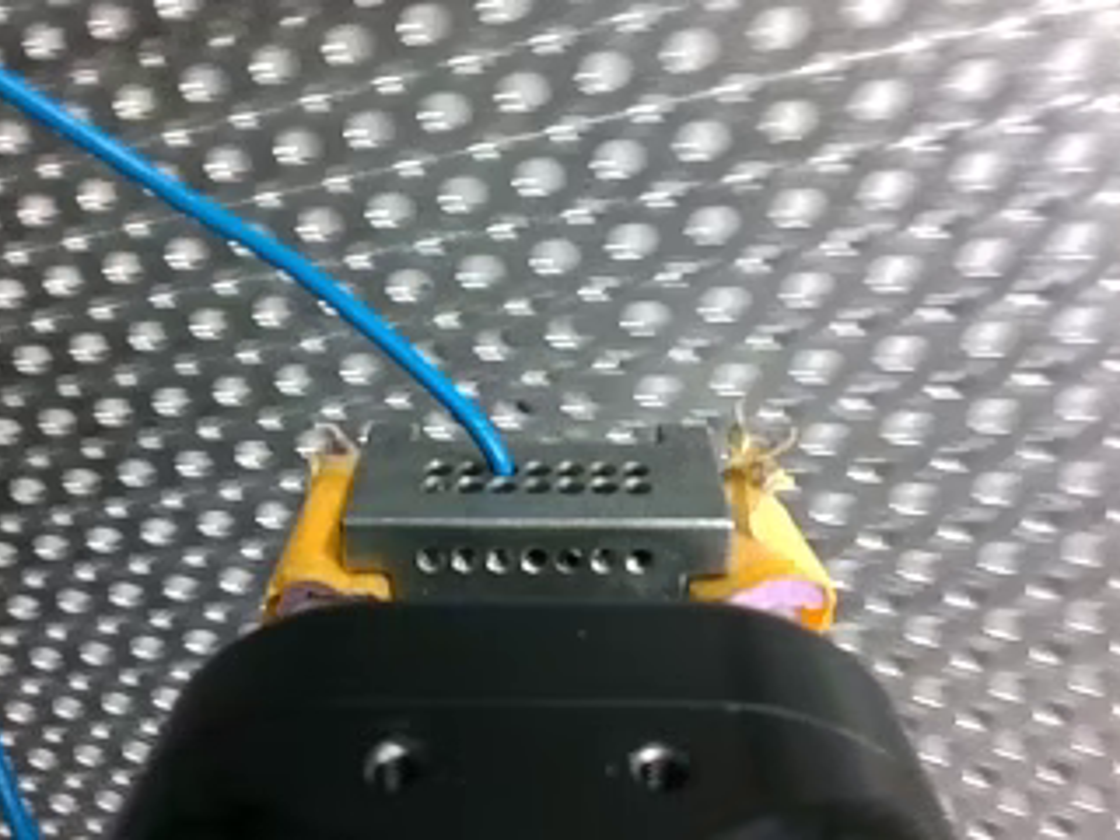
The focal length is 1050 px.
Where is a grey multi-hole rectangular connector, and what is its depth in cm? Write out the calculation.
Location: (600, 526)
Edges: (348, 514), (726, 514)
Size in pixels = 726 - 348 = 378 px
True size ~ 4.3 cm
Distance = focal length * true size / size in pixels = 1050 * 4.3 / 378 = 11.9 cm
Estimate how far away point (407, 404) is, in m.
0.29
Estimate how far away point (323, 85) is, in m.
0.26
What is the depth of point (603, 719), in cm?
7.7
